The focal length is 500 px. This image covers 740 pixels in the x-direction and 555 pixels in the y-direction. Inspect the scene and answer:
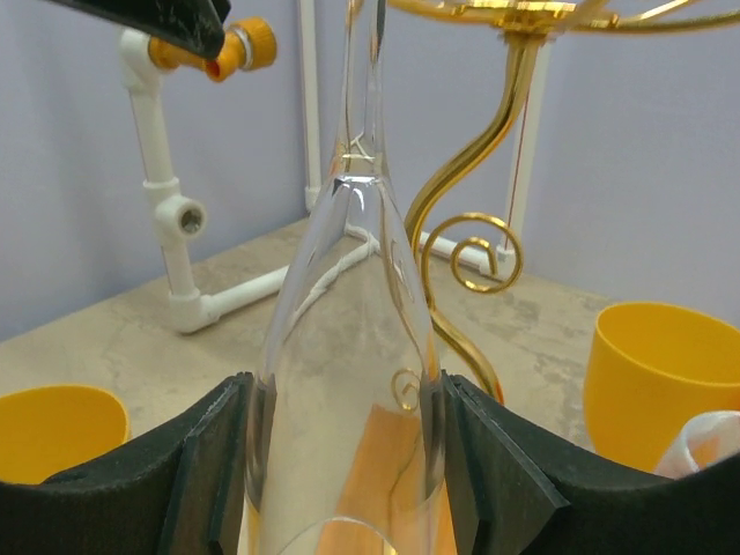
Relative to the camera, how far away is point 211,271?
0.696m

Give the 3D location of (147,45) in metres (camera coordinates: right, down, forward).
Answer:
(-0.175, -0.182, 0.388)

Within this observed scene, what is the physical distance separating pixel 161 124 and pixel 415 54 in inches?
15.58

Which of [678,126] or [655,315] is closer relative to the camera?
[655,315]

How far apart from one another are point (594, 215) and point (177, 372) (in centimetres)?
52.4

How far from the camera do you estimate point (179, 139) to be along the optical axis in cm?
67.3

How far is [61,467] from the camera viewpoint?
0.232 meters

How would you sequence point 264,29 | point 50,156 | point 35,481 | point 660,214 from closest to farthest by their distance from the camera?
1. point 35,481
2. point 264,29
3. point 50,156
4. point 660,214

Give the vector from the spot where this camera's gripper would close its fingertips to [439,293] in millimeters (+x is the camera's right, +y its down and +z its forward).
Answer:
(97, -8, 511)

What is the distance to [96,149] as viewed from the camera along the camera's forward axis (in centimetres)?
58.9

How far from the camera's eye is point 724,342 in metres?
0.291

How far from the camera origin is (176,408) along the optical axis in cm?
44.8

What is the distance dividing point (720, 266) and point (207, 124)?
26.37 inches

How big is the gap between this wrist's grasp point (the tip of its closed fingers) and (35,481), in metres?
0.184

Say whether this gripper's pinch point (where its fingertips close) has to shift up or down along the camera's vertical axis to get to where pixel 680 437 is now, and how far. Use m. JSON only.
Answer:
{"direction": "down", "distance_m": 0.034}

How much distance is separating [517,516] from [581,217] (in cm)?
63.2

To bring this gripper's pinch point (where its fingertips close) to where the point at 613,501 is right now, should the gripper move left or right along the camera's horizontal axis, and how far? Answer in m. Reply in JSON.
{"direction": "right", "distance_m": 0.030}

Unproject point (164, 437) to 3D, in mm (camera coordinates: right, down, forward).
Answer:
(-38, 29, 90)

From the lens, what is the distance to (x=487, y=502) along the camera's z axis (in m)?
0.094

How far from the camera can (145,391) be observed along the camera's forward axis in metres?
0.468

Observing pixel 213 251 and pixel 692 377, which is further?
pixel 213 251

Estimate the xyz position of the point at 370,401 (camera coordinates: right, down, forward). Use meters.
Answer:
(0.000, 0.029, 0.117)

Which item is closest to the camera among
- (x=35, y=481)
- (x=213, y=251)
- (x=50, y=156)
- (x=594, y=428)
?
(x=35, y=481)

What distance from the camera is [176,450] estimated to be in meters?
0.084

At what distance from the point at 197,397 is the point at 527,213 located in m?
0.480

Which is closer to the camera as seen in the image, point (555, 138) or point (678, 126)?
point (678, 126)

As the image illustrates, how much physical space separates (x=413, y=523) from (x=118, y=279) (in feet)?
2.099
